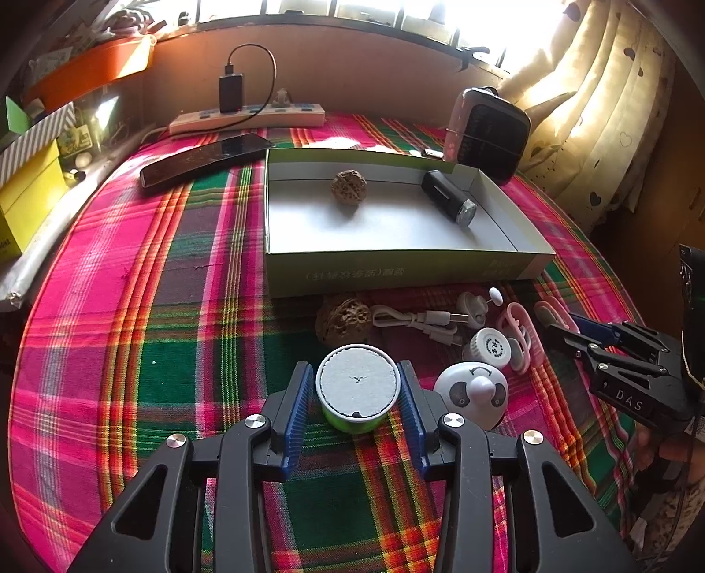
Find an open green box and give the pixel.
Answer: 397,265
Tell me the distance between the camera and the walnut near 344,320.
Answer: 130 mm
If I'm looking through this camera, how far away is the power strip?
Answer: 324 mm
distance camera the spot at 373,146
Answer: 341 mm
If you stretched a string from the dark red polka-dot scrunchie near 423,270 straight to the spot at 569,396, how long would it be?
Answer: This image doesn't seem to have a dark red polka-dot scrunchie in it.
